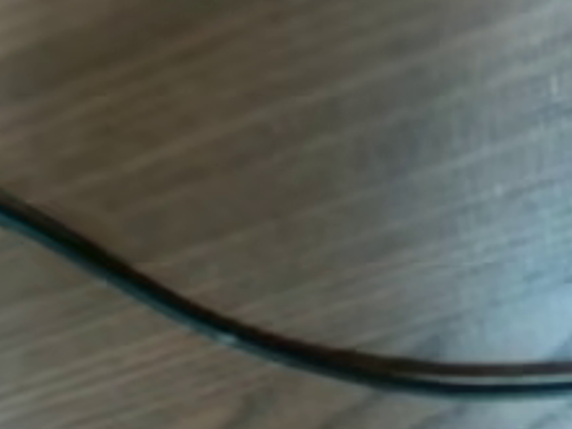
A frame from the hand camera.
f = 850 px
> What's the depth of the point at <536, 185> in this frame, in centimetres? No need to be exact. Answer in a sentence.
From where the picture was taken, the point at <536, 185> is about 17 cm away.
> Between the point at <365, 14> and the point at <323, 380>, which is nearer the lens? Answer in a sentence.
Weighing the point at <323, 380> against the point at <365, 14> for camera distance, the nearer is the point at <365, 14>.
> The point at <167, 110> and the point at <243, 406>: which of them is farther from the lens? Answer in a sentence.
When the point at <167, 110> and the point at <243, 406> are compared by camera distance, the farther is the point at <243, 406>.
> Report the depth value at the point at <188, 89>. Report lengths in centimetres. No need to be exact. Answer in a sentence.
The z-distance from the camera to the point at <188, 89> is 17 cm.
> The point at <144, 162> is how far from the camera, in centimetres? No need to be exact. Answer in a sentence.
The point at <144, 162> sits 18 cm from the camera.
> I want to know how far the point at <243, 406> is from the point at <365, 14>. Report lengths in centimetres. No need to be exact. Answer in a sentence.
Measured in 3D, the distance from the point at <243, 406> to the point at <365, 14> is 10 cm.
